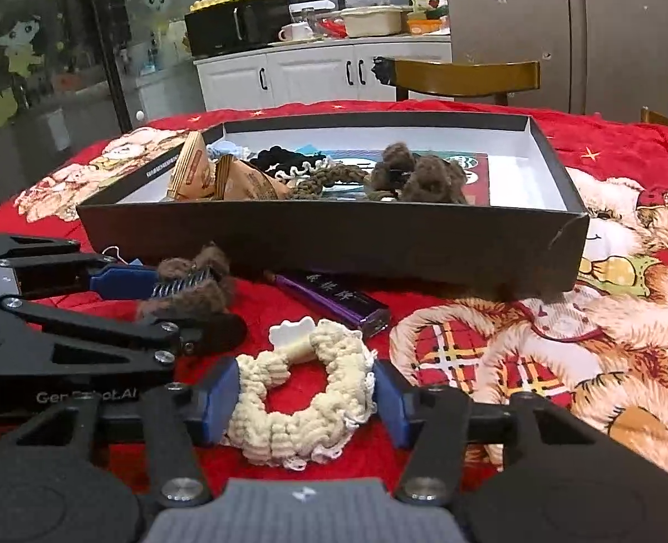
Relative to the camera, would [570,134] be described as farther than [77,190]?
No

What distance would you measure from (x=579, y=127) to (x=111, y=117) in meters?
1.981

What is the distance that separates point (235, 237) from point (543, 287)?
0.161 metres

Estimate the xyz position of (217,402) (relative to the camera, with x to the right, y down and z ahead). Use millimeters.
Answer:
(-29, 33, 99)

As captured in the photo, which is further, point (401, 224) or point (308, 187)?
point (308, 187)

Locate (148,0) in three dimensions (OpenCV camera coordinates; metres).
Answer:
(-0.940, -1.424, 1.671)

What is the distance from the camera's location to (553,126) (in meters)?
0.413

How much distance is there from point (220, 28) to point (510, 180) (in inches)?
78.99

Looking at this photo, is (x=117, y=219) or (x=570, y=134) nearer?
(x=117, y=219)

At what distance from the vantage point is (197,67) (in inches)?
77.65

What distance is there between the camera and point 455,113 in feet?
1.140

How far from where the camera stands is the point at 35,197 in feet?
1.471

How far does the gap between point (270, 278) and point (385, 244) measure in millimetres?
70

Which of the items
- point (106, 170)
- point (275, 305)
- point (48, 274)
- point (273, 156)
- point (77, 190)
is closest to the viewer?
point (48, 274)

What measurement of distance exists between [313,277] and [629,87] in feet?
4.433

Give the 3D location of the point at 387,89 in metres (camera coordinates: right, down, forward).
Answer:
(0.242, -0.785, 1.676)

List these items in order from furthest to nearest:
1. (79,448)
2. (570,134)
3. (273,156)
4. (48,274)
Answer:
(570,134), (273,156), (48,274), (79,448)

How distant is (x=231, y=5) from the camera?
5.518ft

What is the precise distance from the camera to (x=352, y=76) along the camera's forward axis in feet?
5.578

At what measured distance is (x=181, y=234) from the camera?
9.14 inches

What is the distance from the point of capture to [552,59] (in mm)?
1049

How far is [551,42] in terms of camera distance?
101.8cm

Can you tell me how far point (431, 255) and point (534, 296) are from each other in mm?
56
